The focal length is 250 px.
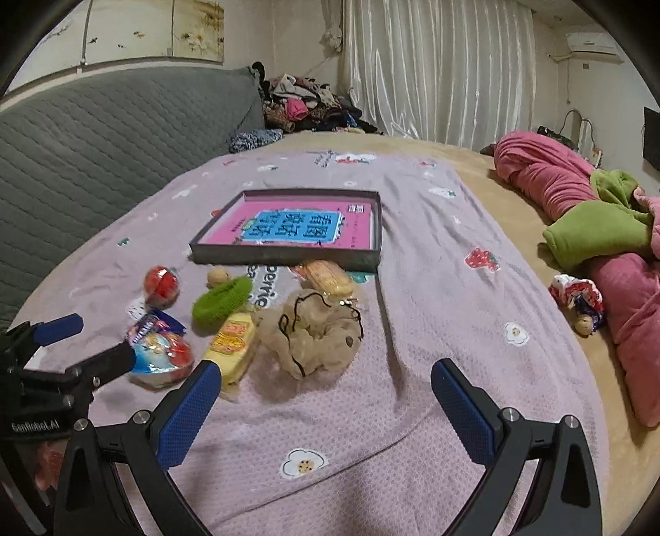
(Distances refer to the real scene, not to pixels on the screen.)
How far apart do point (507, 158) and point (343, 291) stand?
854 millimetres

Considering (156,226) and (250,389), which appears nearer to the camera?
(250,389)

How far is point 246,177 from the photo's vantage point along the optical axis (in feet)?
2.21

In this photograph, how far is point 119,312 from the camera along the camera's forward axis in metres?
0.28

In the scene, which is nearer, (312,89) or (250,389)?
(250,389)

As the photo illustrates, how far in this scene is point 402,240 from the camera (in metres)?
0.40

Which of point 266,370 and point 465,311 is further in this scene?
point 465,311

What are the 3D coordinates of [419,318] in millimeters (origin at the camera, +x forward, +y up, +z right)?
(260, -32, 99)

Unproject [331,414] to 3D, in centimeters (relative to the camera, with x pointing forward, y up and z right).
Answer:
(18.6, -10.1, 0.3)

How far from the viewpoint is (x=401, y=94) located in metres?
1.85

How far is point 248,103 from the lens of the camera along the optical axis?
4.210 ft

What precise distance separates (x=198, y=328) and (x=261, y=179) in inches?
20.47

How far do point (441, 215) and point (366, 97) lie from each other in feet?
7.51

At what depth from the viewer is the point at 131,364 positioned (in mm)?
123

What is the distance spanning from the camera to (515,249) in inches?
15.12

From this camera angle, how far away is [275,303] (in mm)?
292

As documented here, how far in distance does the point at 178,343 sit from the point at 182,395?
0.16 m
